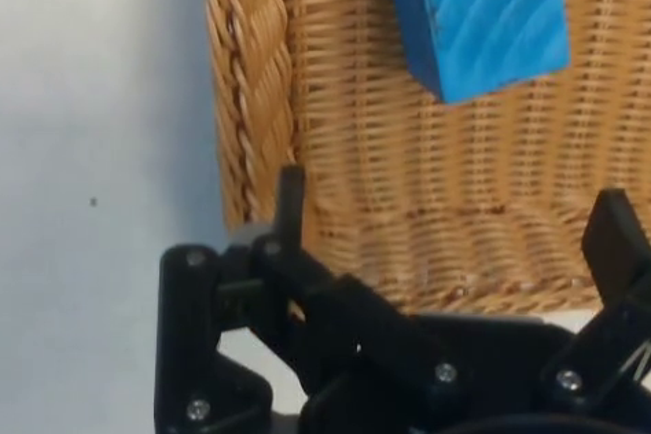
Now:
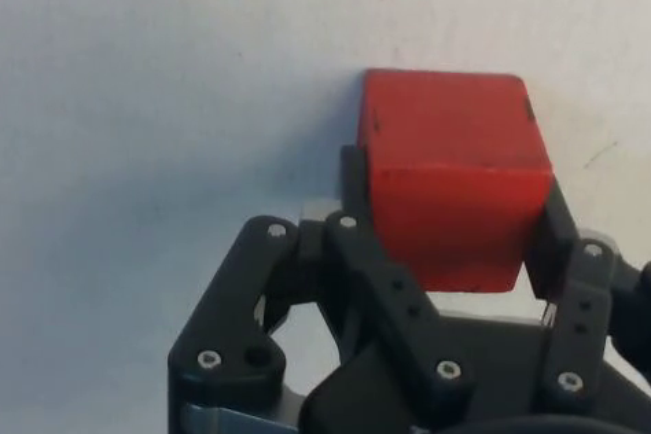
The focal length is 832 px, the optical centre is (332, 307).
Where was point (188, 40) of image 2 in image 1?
out of view
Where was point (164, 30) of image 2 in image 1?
out of view
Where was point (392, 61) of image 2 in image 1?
out of view
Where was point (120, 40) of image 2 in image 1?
out of view
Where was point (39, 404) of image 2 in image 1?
out of view
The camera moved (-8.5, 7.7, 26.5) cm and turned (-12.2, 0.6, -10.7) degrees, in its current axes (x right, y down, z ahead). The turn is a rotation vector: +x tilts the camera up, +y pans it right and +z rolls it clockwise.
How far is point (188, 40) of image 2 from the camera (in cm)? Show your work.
In image 1: out of view, so can't triangulate
Depth: about 25.0 cm
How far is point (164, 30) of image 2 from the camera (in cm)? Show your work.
In image 1: out of view, so can't triangulate
Depth: about 24.8 cm
